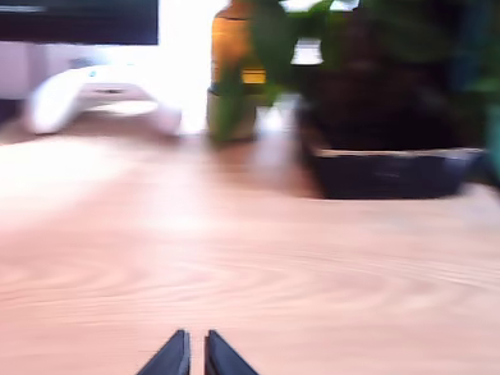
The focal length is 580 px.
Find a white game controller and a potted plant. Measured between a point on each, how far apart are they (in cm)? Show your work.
White game controller: at (72, 91), depth ≈ 57.8 cm
Potted plant: at (407, 81), depth ≈ 48.3 cm
Offset across the image ≈ 29.6 cm
Depth offset = 57.8 − 48.3 = 9.5 cm
Straight-line distance = √(offset across the image² + depth offset²) = √(29.6² + 9.5²) = 31.1 cm
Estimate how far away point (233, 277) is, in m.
0.371
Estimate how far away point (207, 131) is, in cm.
55.8
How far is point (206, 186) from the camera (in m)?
0.478
